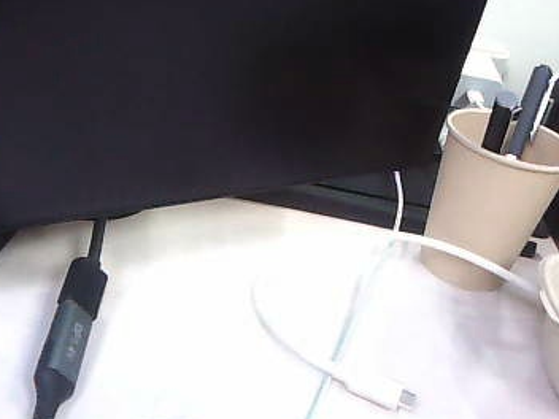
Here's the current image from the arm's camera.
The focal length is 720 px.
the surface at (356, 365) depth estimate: 37.0 cm
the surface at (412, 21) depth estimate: 38.9 cm
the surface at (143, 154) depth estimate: 34.5 cm
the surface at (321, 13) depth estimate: 35.2 cm
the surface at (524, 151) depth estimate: 45.5 cm
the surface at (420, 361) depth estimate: 38.3 cm
